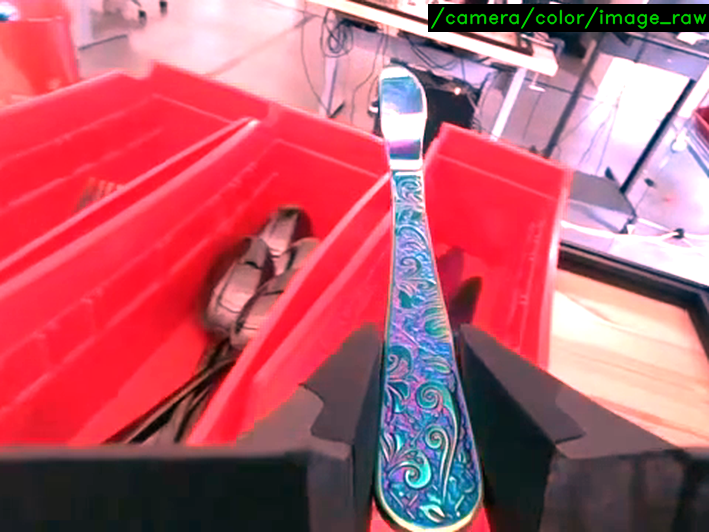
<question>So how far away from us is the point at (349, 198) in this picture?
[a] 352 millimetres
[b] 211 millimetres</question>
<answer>[a]</answer>
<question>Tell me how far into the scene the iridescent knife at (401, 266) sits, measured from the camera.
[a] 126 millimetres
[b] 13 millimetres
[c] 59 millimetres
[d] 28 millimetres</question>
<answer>[a]</answer>
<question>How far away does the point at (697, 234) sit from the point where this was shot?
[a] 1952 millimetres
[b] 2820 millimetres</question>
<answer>[b]</answer>
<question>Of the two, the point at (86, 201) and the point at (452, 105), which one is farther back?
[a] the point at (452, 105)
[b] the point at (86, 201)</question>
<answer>[a]</answer>
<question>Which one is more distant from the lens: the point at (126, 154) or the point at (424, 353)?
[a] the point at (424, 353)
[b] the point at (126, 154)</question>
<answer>[b]</answer>
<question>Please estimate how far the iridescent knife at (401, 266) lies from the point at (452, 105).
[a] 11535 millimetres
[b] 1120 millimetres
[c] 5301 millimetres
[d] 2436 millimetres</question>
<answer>[d]</answer>
